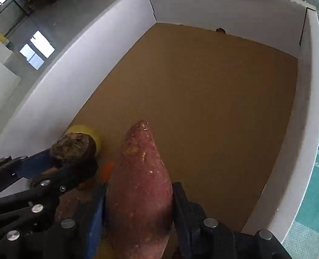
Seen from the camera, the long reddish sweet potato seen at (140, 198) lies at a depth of 0.090 meters.
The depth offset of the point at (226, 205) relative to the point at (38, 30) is -2.186 meters.
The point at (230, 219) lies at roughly 0.166 meters from the camera.
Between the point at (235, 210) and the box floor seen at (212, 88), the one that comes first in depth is the point at (235, 210).
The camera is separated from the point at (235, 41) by 0.268 meters.
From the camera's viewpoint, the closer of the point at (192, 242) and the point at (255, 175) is the point at (192, 242).
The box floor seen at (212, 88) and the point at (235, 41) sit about 0.110 meters from each other.
